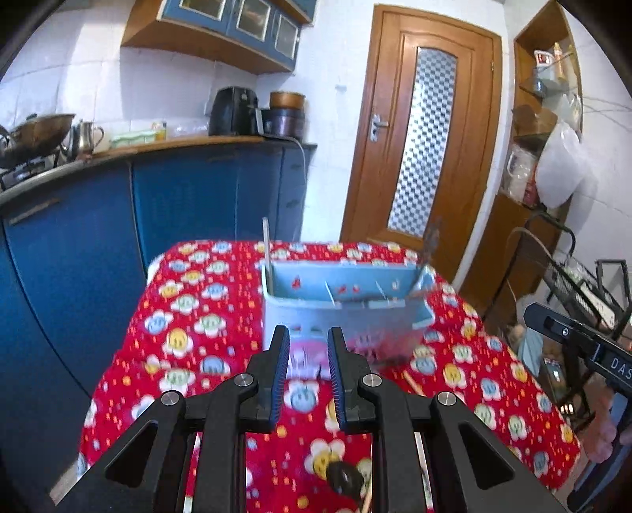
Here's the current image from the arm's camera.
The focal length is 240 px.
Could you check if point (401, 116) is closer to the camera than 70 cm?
No

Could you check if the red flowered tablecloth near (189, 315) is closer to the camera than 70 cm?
Yes

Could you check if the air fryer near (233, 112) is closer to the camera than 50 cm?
No

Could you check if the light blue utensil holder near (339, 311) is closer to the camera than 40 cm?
Yes

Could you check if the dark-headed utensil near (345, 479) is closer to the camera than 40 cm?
Yes

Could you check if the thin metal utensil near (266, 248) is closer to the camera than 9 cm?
No

